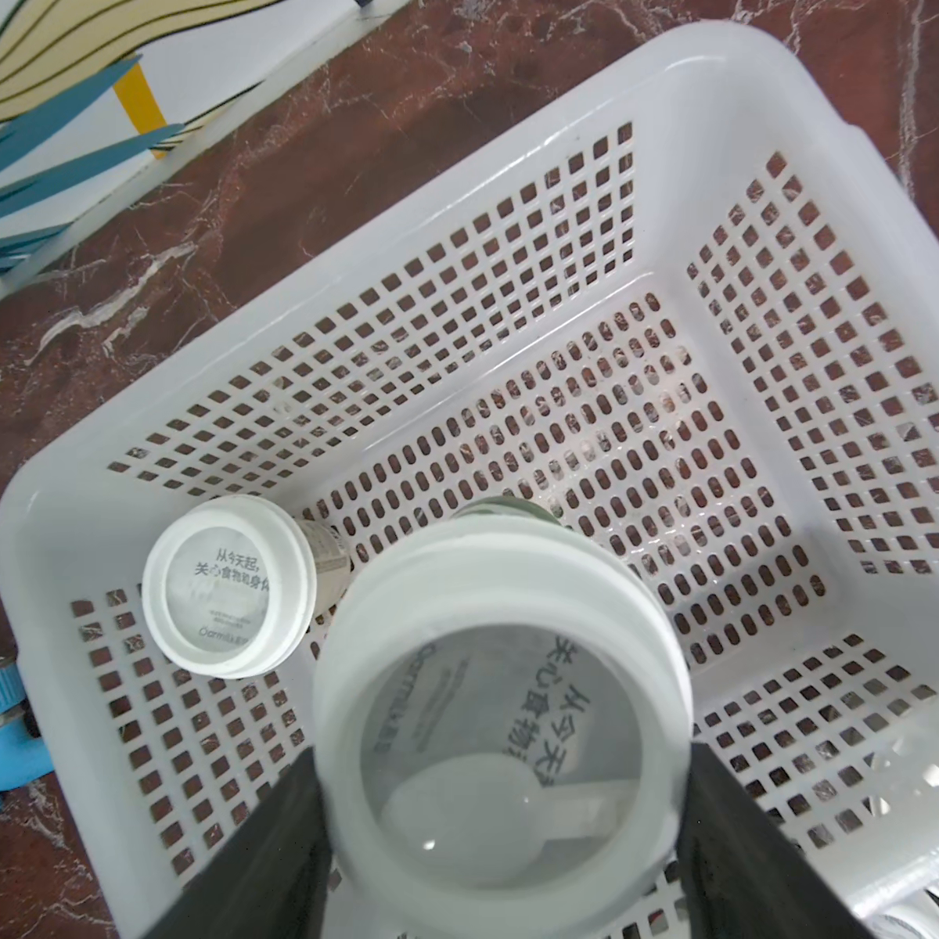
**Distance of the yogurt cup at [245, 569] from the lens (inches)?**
8.8 in

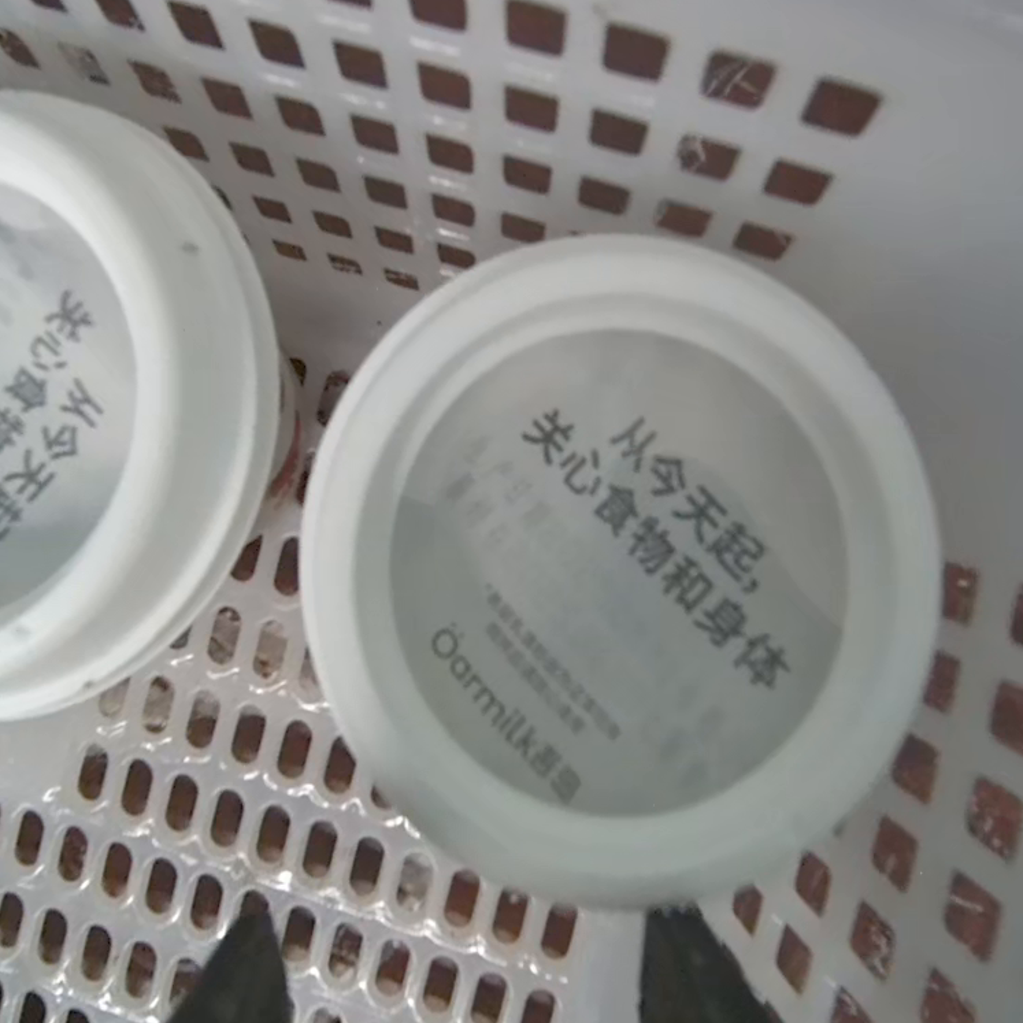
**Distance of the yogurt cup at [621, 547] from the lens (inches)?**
4.2 in

